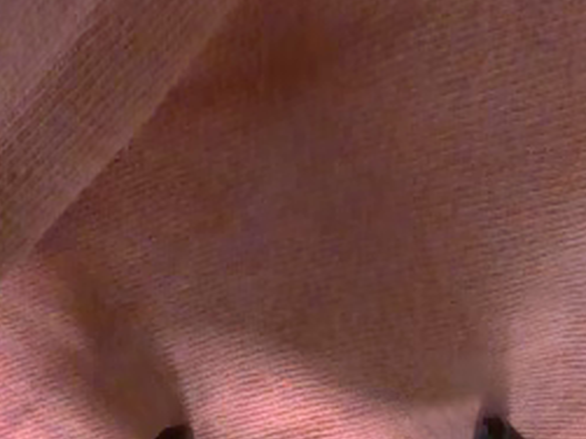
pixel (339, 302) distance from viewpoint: 3.6 in.
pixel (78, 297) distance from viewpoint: 3.8 in.
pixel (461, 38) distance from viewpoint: 3.1 in.
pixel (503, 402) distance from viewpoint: 3.7 in.
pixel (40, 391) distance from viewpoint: 4.0 in.
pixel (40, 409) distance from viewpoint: 4.1 in.
